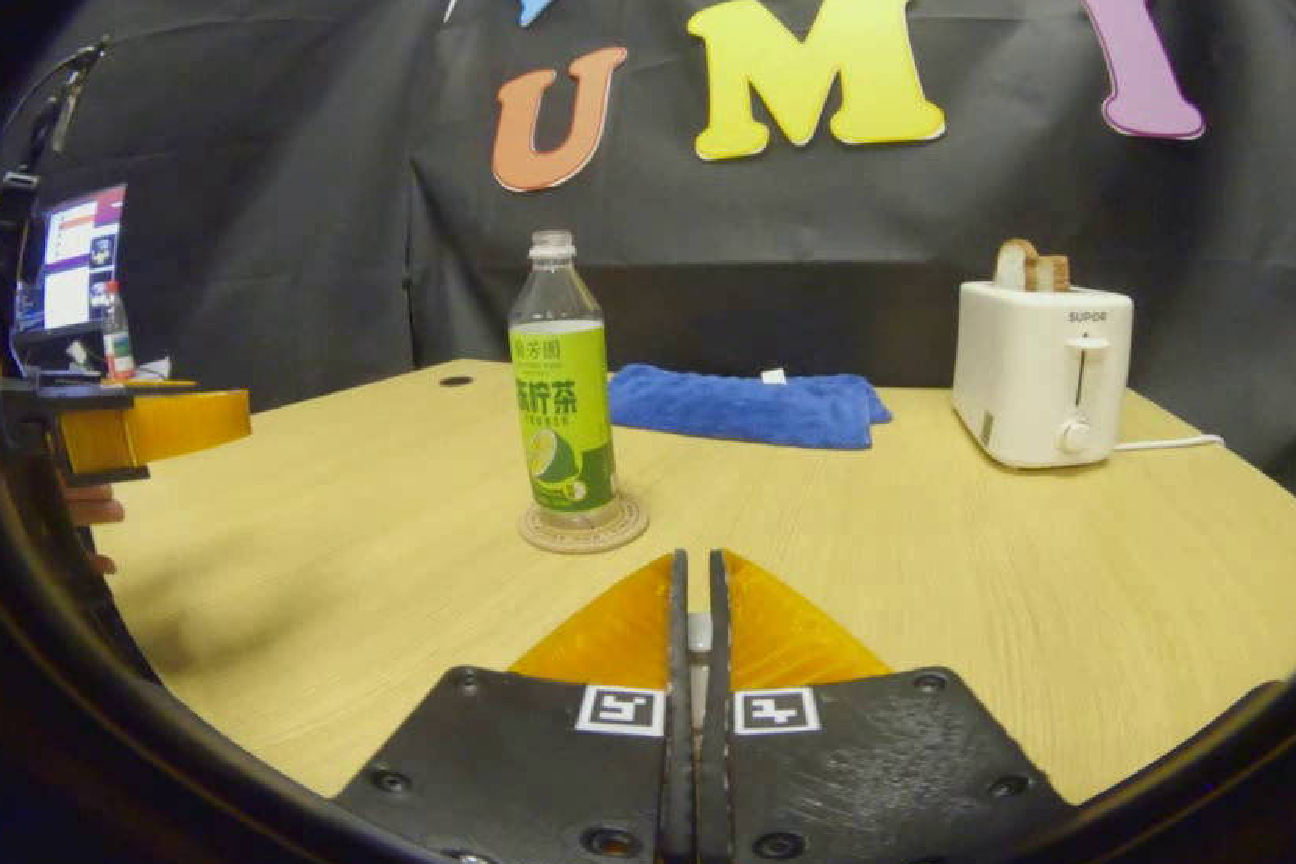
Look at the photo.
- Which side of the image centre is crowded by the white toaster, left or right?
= right
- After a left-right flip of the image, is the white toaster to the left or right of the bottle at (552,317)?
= left
